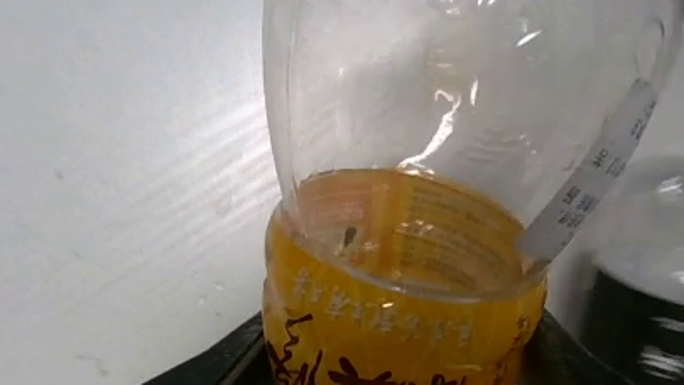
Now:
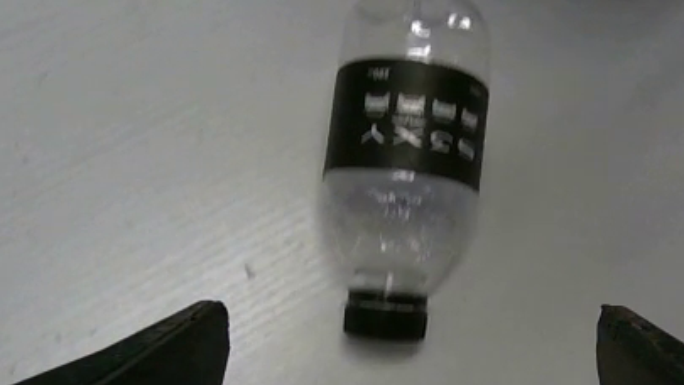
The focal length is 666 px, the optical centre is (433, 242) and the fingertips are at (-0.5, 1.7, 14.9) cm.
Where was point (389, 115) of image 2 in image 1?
[672, 380]
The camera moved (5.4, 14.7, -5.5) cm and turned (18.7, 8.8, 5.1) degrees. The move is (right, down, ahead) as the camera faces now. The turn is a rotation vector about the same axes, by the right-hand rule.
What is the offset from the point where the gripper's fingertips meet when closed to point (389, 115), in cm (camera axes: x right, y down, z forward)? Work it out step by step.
Match in image 1: (672, 380)
Lens distortion: small
Corrected for the turn = (672, 380) rotated by (-18.7, -8.8, -5.1) degrees = (605, 599)
Shift in y = 599 - 115 = 484 px
Pixels from centre = 599 - 242 = 357 px
Depth = (focal length · move down - pixels from centre · move ahead) / shift = (666 · 14.7 - 357 · (-5.5)) / 484 = (9790.2 - (-1963.5)) / 484 = 11753.7 / 484 = 24.3 cm
Right of the camera = (x - centre x) · depth / focal length = (389 - 433) · 24.3 / 666 = -1.6 cm
Down from the camera = (y - centre y) · depth / focal length = (115 - 242) · 24.3 / 666 = -4.6 cm
Offset = (right, down, depth) - fingertips = (-1.6, -4.6, 24.3) - (-0.5, 1.7, 14.9) = (-1.1, -6.3, 9.4) cm
Between the fingers? no
